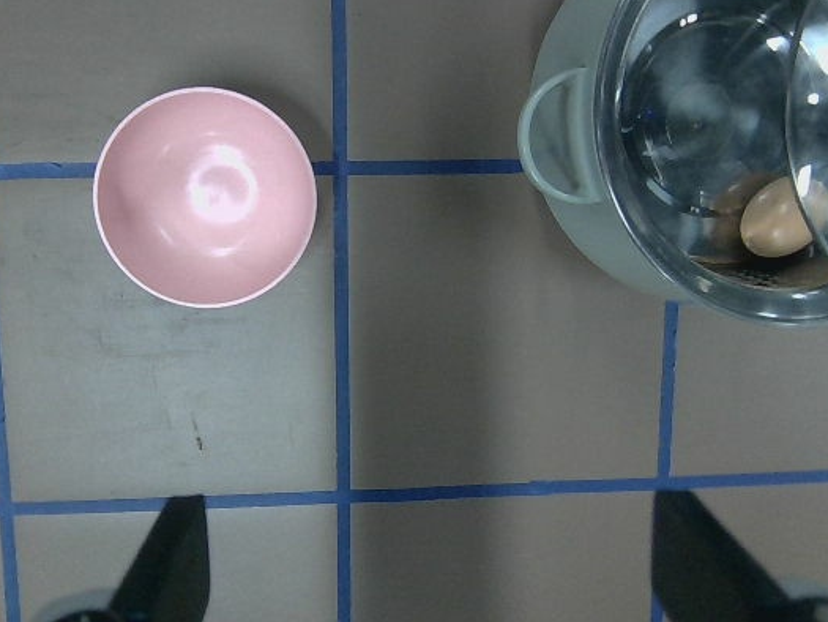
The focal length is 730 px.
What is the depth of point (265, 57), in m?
0.49
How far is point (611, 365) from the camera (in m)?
0.53
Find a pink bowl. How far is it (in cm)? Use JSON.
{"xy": [202, 185], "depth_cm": 49.1}
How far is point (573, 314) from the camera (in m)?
0.53
